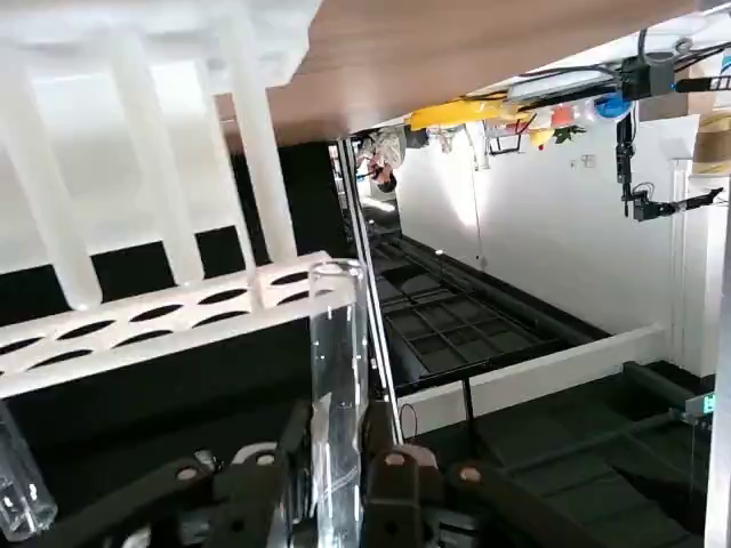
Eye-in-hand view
the camera and the point at (118, 145) less than 30 cm apart? (yes/no)
Yes.

What's the camera's distance to the point at (135, 442)? Reply in plain English.
140 cm.

Let me know the depth of the point at (340, 282). Reply in plain English.
Close to 13 cm.

Farther one, the point at (152, 514) or the point at (272, 341)? Reply in plain English.
the point at (272, 341)

Distance of the point at (135, 442) relative to the point at (272, 341)? Reply in plain English.
That's roughly 54 cm.

